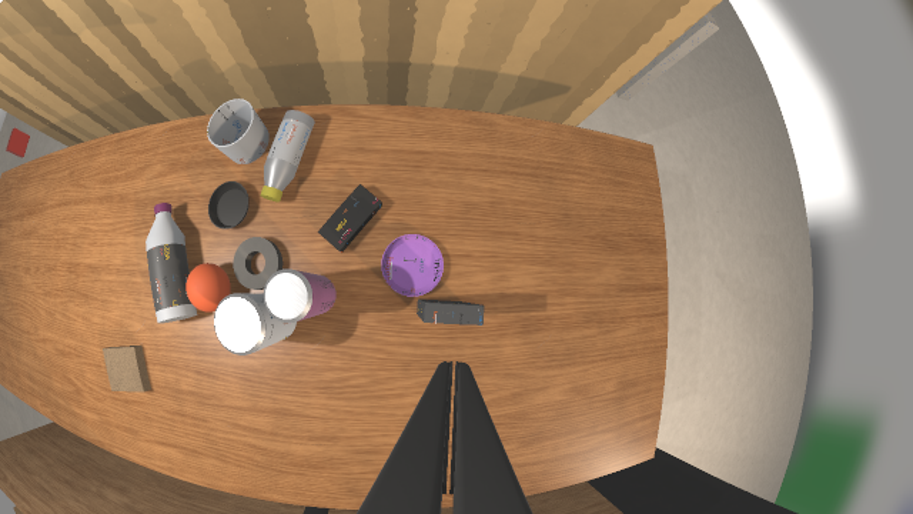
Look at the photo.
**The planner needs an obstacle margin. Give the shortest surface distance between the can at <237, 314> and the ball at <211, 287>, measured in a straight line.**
36 mm.

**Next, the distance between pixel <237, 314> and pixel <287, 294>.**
68 mm.

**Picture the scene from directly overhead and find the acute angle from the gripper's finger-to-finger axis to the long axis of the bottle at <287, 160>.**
80 deg.

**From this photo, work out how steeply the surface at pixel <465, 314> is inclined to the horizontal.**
0 deg.

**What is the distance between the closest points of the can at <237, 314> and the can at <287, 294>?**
11 mm.

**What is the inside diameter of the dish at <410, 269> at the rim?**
81 mm.

